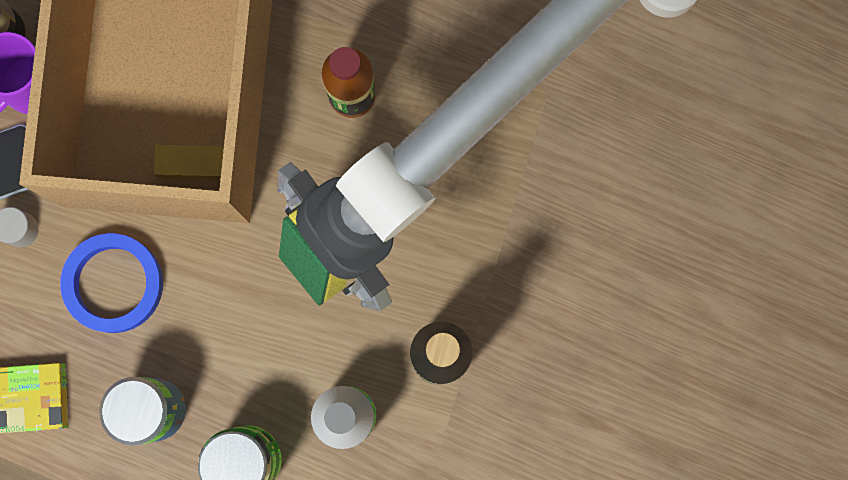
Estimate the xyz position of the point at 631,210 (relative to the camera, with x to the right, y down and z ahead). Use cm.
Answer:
(22.2, -3.1, 155.0)

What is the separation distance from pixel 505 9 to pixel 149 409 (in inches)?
22.42

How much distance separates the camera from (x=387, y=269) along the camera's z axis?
1542 millimetres

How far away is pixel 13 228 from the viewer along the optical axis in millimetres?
1500

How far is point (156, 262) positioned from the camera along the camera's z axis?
1.53 m

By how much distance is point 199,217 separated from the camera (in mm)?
1531

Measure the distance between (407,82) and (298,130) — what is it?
12.8cm

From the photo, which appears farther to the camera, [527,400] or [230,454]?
[527,400]

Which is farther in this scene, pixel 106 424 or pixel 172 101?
pixel 172 101

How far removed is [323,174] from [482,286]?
0.21 meters

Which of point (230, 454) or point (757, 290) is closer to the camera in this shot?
point (230, 454)

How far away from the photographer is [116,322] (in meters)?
1.51

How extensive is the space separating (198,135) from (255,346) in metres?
0.23

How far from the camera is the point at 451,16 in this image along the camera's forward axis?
157.1cm

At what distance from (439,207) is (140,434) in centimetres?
39.4

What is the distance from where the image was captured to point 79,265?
4.993 ft

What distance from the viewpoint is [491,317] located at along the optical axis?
1.54 meters

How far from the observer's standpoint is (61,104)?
146.7 centimetres

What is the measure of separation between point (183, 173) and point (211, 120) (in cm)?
7.2

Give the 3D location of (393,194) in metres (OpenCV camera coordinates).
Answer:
(-0.023, -0.034, 1.094)

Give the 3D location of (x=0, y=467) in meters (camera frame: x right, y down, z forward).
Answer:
(-0.651, 0.350, 2.231)
